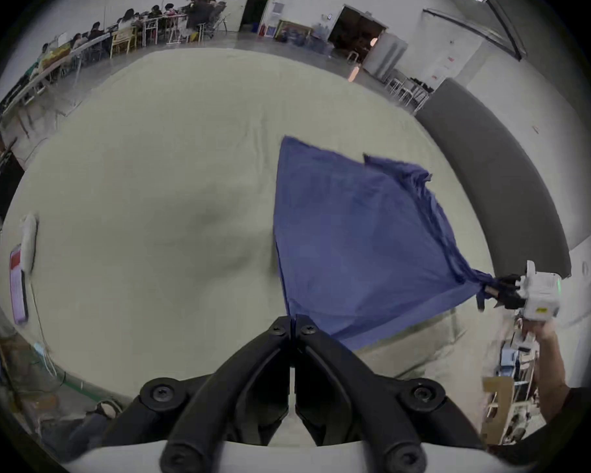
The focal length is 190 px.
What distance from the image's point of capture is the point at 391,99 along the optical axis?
3.308 meters

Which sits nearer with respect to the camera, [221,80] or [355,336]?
[355,336]

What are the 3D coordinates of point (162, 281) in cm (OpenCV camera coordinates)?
(-17.5, 6.0, 20.0)

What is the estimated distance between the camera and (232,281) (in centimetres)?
23.3

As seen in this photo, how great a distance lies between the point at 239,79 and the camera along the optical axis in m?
0.479

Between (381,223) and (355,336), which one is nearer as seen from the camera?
(355,336)

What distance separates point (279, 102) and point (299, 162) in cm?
27.7

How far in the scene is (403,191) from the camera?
0.460m

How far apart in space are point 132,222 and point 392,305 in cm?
45.6

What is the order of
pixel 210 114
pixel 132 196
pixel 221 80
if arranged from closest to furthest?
pixel 132 196 < pixel 210 114 < pixel 221 80

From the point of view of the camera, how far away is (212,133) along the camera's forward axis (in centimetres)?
33.1

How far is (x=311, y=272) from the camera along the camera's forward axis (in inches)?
10.65

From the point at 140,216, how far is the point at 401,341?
1.638 feet

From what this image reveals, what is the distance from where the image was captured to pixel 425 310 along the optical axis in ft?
1.023

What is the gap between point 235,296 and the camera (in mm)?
227

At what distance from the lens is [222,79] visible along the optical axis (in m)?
0.454

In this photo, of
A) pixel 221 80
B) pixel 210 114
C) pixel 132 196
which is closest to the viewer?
pixel 132 196

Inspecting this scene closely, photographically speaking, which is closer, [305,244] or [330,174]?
[305,244]

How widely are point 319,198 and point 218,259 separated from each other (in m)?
0.207

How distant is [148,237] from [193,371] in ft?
0.637

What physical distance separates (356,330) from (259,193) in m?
0.270

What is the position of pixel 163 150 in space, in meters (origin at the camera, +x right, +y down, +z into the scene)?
(-0.258, -0.170, 0.277)

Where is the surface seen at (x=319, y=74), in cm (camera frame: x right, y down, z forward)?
(14.1, -90.3, 77.0)
